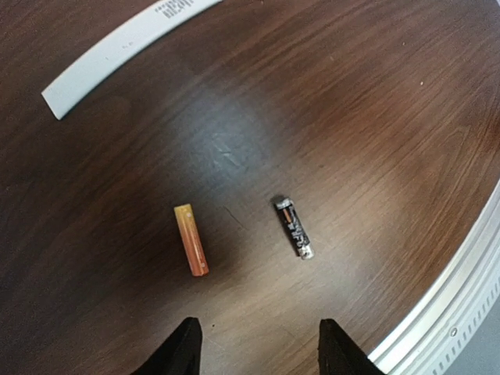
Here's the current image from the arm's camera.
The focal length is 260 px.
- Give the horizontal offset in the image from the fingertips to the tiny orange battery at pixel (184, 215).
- 0.044 m left
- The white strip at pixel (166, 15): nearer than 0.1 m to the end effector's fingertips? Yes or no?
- No
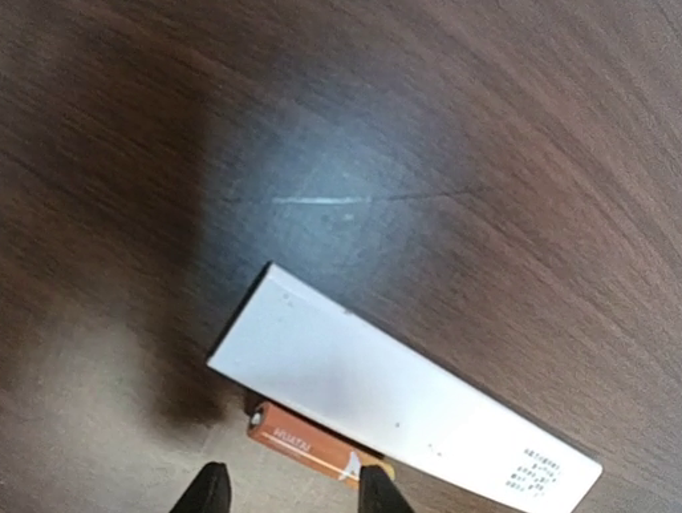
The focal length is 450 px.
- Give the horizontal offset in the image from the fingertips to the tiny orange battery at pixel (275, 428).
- 0.005 m left
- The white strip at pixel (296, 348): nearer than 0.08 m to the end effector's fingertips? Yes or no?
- Yes
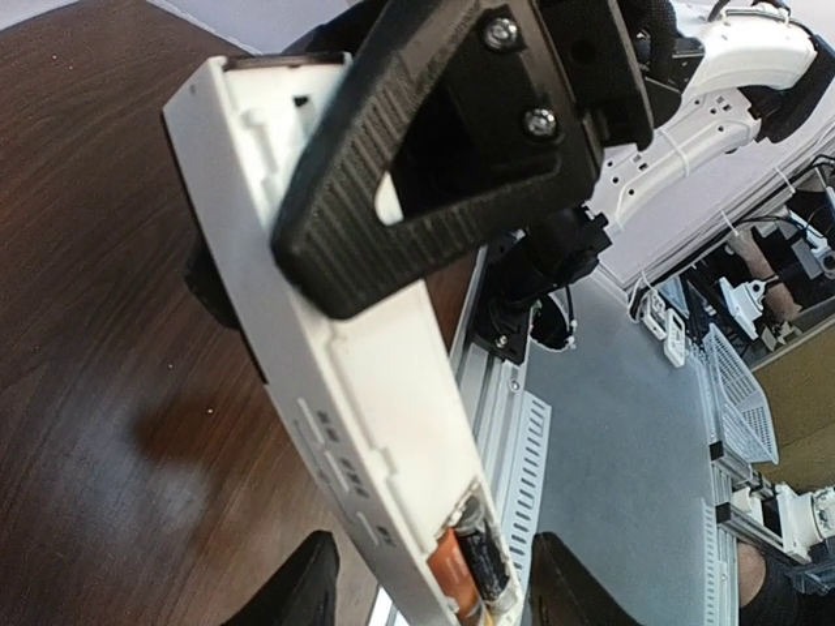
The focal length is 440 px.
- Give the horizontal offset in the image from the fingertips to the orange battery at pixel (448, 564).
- 0.003 m right
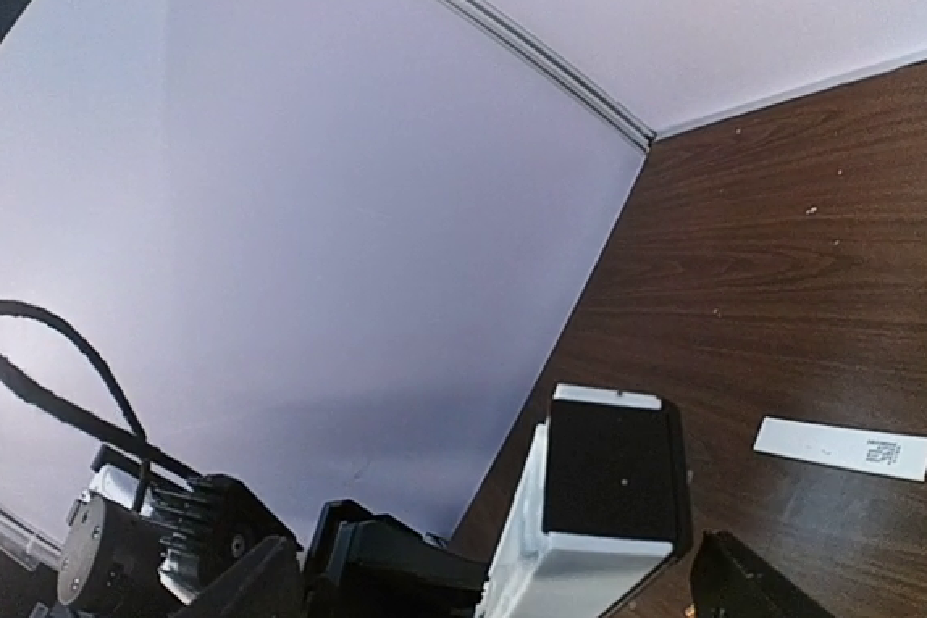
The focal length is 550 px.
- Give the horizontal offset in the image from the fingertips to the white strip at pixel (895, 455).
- 0.265 m right
